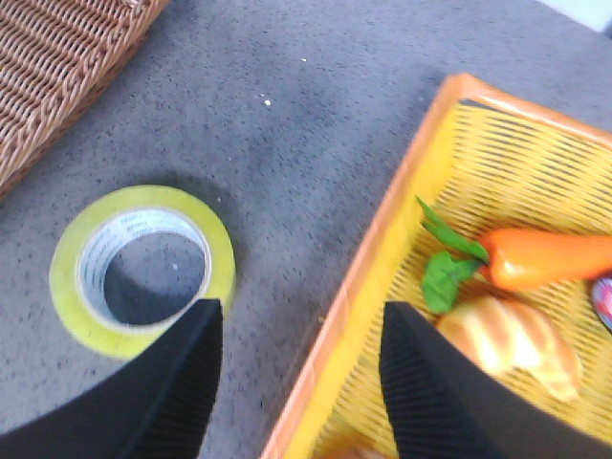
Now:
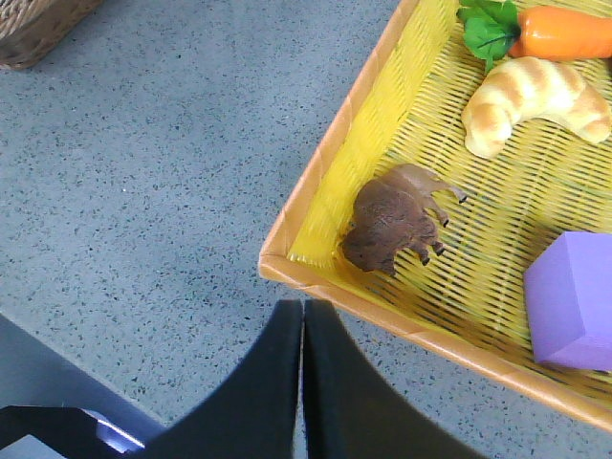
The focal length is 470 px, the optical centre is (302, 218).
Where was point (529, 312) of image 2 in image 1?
out of view
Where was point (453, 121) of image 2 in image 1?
hidden
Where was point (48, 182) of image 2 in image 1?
out of view
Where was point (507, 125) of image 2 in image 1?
hidden
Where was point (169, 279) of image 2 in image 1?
out of view
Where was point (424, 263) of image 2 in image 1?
out of view
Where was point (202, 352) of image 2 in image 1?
out of view
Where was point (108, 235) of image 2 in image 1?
out of view
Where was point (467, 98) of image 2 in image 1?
hidden
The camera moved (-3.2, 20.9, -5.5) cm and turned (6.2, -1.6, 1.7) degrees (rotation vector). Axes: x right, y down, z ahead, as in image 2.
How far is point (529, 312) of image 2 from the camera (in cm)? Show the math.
Match in image 1: out of view, so can't triangulate
Estimated depth: about 29.5 cm
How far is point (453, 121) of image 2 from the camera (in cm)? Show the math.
Match in image 1: hidden, so can't triangulate
Estimated depth: about 36.7 cm
